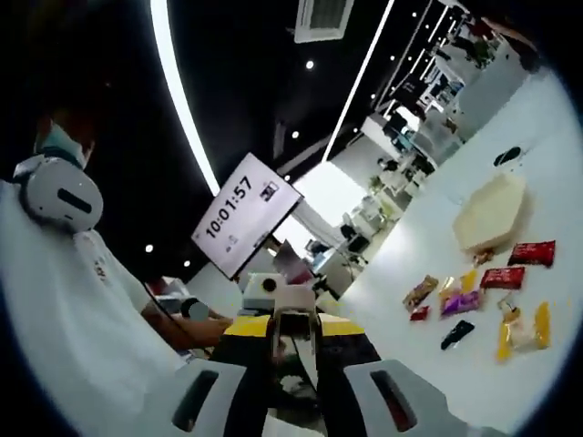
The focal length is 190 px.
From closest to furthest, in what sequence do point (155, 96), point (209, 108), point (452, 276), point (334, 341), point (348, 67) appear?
point (334, 341) → point (452, 276) → point (155, 96) → point (209, 108) → point (348, 67)

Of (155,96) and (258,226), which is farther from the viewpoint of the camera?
(155,96)

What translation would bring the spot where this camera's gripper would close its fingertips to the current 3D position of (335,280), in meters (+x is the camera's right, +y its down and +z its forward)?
(0.556, 0.719, 2.466)

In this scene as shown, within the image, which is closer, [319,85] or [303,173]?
[319,85]

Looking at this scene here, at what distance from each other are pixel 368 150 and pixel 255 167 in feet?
19.06

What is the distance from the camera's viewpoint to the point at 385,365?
1.97 inches

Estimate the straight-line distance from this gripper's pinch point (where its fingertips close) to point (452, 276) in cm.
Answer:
32.4

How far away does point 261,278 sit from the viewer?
31.2cm

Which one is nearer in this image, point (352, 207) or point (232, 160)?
point (232, 160)

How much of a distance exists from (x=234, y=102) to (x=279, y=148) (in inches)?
71.30

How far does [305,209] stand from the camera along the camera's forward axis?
17.533 feet

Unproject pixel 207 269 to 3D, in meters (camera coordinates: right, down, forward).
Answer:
(-1.943, 0.954, 3.868)

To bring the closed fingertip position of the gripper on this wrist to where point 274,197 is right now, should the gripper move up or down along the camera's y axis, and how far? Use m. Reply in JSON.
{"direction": "up", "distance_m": 0.189}

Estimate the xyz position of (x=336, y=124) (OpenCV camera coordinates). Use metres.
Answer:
(1.111, -2.737, 4.585)

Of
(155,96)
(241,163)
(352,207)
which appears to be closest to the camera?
(241,163)

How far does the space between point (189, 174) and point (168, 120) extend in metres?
1.02

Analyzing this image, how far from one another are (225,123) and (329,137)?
11.098ft

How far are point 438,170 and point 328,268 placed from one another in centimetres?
190.2

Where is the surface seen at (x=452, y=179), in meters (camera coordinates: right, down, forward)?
(0.641, -0.189, 0.576)

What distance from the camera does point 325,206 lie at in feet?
17.67

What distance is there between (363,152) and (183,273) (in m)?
6.21

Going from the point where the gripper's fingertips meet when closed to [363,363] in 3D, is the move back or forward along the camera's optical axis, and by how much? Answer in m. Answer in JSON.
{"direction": "back", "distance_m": 0.072}

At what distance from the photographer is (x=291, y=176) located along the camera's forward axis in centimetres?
536.7

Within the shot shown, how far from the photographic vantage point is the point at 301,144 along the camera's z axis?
435.7 centimetres

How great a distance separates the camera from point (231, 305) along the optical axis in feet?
11.88

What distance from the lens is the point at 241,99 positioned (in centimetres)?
219.7

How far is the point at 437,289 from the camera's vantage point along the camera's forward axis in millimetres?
285
